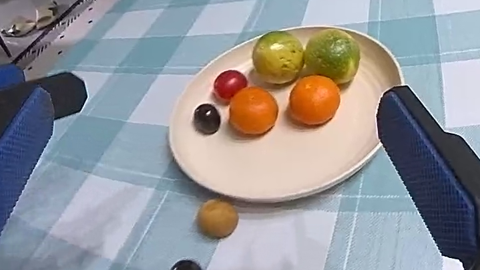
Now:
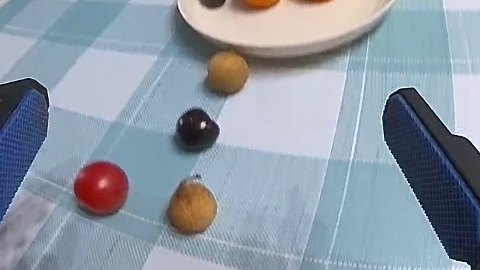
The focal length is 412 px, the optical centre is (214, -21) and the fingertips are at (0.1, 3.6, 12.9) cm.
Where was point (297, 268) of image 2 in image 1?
out of view
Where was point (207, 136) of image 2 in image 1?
out of view
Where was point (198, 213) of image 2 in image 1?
out of view
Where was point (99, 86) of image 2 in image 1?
[99, 220]
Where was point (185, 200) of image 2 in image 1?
out of view
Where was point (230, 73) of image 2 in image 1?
[219, 223]
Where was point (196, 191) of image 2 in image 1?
out of view
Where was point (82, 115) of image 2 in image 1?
[84, 250]
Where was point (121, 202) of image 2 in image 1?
out of view
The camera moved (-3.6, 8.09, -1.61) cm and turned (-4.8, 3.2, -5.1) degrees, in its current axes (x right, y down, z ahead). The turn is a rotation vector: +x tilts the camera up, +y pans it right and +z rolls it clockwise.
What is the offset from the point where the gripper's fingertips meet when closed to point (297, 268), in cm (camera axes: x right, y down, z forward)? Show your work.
Same point in image 1: out of view, so can't triangulate
Depth by eye ≈ 16.3 cm
Right of the camera ≈ 4.1 cm
Down from the camera ≈ 14.3 cm
Offset = (right, down, depth) - fingertips = (4.1, 14.3, 16.3) - (0.1, 3.6, 12.9) = (4.0, 10.7, 3.4) cm
Is that point where the fingertips would close? no
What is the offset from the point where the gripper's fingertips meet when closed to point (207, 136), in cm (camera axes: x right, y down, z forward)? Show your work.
Same point in image 1: out of view, so can't triangulate
Depth by eye ≈ 24.0 cm
Right of the camera ≈ -0.5 cm
Down from the camera ≈ 9.6 cm
Offset = (right, down, depth) - fingertips = (-0.5, 9.6, 24.0) - (0.1, 3.6, 12.9) = (-0.6, 6.0, 11.1) cm
Is that point where the fingertips would close? no
